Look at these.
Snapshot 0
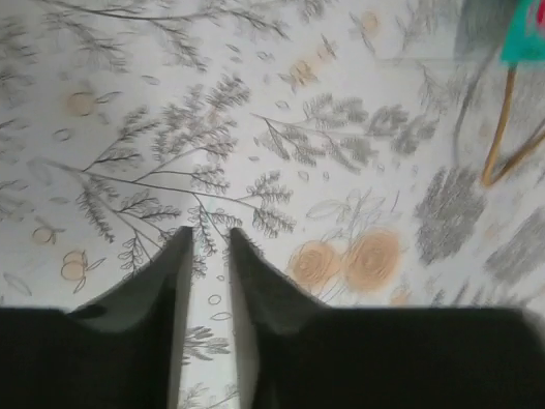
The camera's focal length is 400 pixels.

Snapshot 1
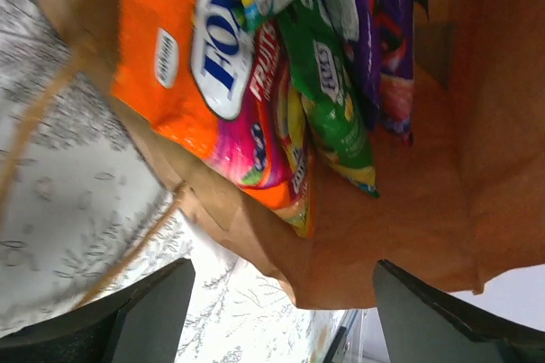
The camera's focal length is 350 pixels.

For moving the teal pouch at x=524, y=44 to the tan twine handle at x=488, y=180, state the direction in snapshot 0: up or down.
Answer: down
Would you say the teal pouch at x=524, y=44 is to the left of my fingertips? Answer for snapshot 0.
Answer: no
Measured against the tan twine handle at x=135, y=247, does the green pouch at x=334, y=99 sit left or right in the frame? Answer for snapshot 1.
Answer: right
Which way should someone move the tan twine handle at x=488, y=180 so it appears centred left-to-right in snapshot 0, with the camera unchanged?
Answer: left
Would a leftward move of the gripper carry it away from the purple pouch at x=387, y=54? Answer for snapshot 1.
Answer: yes
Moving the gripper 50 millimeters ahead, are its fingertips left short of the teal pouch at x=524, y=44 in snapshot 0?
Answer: yes
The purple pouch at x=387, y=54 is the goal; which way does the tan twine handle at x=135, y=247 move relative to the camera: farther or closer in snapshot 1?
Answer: farther
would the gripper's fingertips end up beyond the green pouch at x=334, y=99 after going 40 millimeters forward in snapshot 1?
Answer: no
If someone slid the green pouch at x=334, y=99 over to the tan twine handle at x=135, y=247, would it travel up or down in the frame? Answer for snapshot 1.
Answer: down
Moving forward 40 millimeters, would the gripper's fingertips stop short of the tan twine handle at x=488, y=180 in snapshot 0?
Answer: yes
